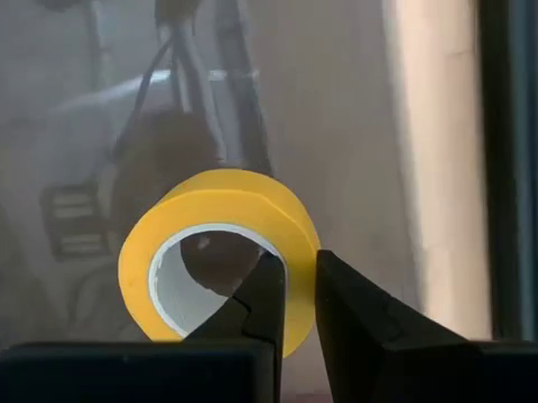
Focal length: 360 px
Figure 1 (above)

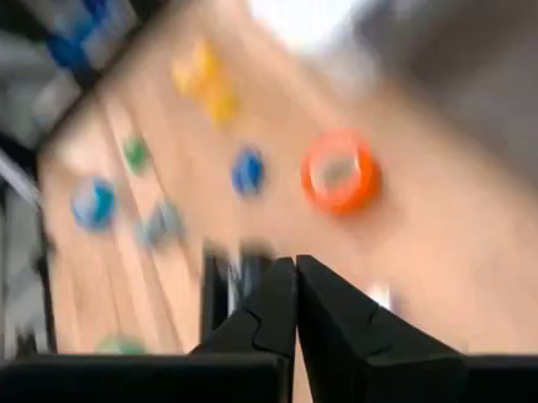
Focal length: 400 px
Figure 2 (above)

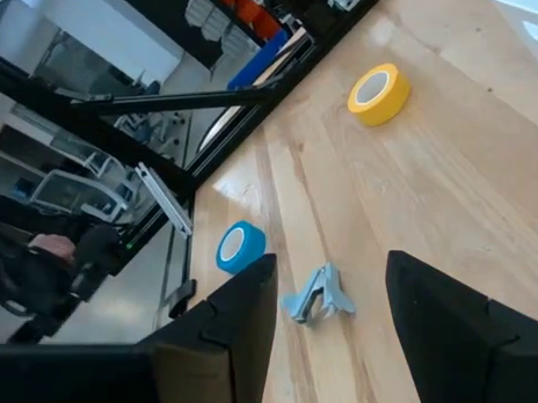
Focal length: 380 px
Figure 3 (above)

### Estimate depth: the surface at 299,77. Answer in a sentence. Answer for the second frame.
The camera is separated from the surface at 299,77 by 42.5 centimetres.

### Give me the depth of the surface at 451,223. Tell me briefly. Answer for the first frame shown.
The scene depth at the surface at 451,223 is 19.0 centimetres.

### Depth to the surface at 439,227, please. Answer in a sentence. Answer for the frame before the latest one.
Relative to the camera, the surface at 439,227 sits at a depth of 28.6 centimetres.

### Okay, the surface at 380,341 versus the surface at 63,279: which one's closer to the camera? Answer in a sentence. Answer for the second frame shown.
Of the surface at 380,341 and the surface at 63,279, the camera is closer to the surface at 380,341.

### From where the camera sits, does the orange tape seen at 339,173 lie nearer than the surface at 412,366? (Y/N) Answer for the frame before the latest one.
N

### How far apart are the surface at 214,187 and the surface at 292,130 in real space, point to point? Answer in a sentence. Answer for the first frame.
The estimated distance from the surface at 292,130 to the surface at 214,187 is 7.1 centimetres.

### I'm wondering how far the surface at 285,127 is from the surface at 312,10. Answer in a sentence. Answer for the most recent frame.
The 3D distance between the surface at 312,10 and the surface at 285,127 comes to 17.0 centimetres.

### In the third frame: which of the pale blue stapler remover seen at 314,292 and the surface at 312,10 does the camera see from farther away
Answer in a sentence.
Between the pale blue stapler remover seen at 314,292 and the surface at 312,10, the more distant from the lens is the surface at 312,10.

